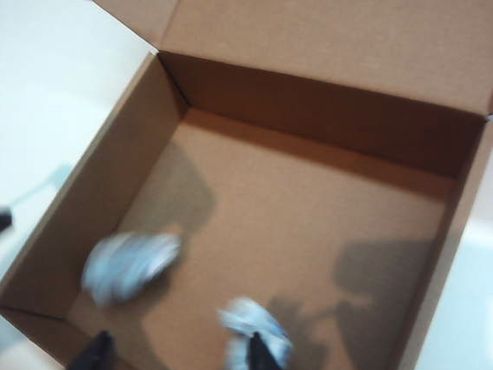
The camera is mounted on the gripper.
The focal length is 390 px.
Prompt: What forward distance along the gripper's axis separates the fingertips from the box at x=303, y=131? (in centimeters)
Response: ~19.0 centimeters

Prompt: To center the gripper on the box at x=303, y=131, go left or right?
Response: Right

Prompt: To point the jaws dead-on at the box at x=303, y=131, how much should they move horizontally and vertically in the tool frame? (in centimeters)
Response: 6.2 centimeters right / 2.3 centimeters down

